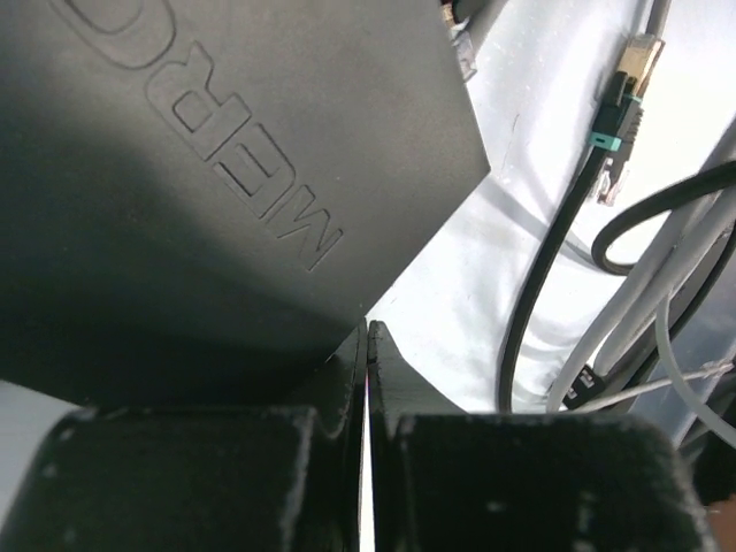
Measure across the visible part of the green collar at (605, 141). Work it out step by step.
Real span: about 1.3 cm
Edge pixels: (589, 138), (620, 145)
Apparent span = sqrt((620 - 589)^2 + (145 - 138)^2) = 32 px
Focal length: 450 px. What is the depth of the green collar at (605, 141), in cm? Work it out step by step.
Distance = focal length * real span / apparent span = 450 * 1.3 / 32 = 18.3 cm
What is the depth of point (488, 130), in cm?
15.6
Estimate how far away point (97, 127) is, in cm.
6.0
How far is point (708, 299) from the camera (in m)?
0.452
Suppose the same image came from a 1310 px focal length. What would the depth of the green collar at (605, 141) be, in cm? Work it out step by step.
Distance = focal length * real span / apparent span = 1310 * 1.3 / 32 = 53.2 cm
